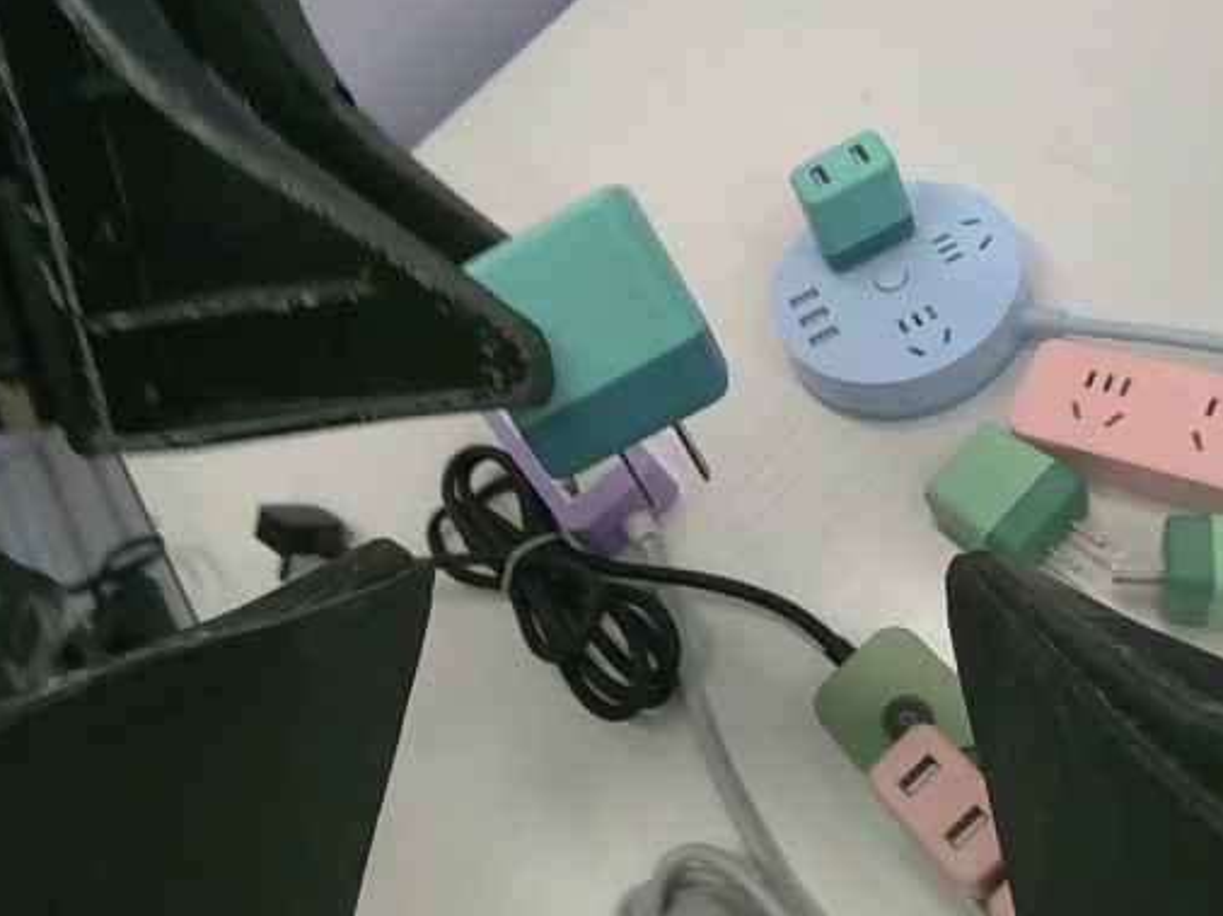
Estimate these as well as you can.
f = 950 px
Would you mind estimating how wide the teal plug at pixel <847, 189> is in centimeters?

around 4.0 centimeters

